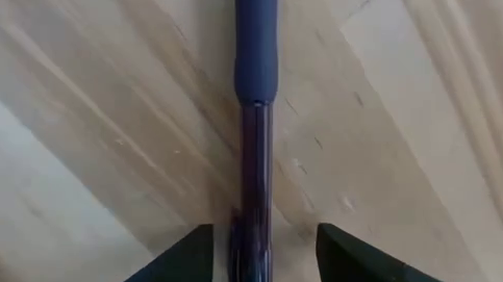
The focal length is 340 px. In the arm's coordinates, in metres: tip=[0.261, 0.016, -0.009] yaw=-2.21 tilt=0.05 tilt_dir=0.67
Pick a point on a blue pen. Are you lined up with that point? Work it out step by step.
Blue pen: pixel (250, 260)
Going straight down, the gripper lands at: (270, 237)
Error right in the image: about -0.006 m
Error up in the image: about -0.007 m
Image right, in the arm's axes = (cos(yaw), sin(yaw)) = (cos(-2.21), sin(-2.21)) = (-0.597, -0.803)
Image up, in the arm's axes = (-sin(yaw), cos(yaw)) = (0.803, -0.597)
Move = error right * image right + error up * image up = -0.006 * (-0.597, -0.803) + (-0.007) * (0.803, -0.597) = (-0.002, 0.009) m
New position = tip + move = (0.261, 0.016) + (-0.002, 0.009) = (0.259, 0.025) m
Length of the move = sqrt((-0.002)^2 + 0.009^2) = 0.009 m
Lined up (within 0.02 m)? 0.009 < 0.02, so yes
